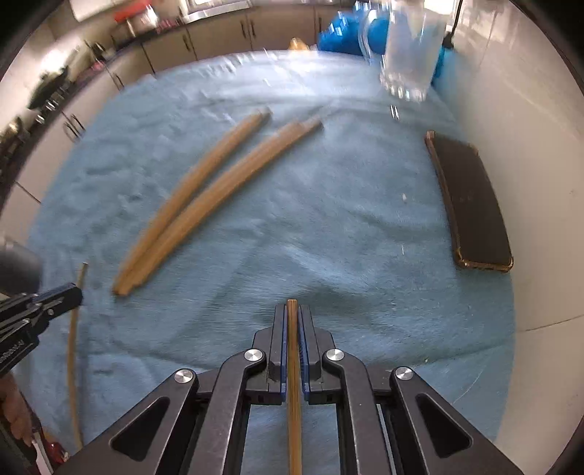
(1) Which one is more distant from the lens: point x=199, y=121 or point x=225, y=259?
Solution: The farther one is point x=199, y=121.
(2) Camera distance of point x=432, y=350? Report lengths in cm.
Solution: It's 12.7 centimetres away.
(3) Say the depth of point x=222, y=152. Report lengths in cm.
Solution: About 19.8 centimetres.
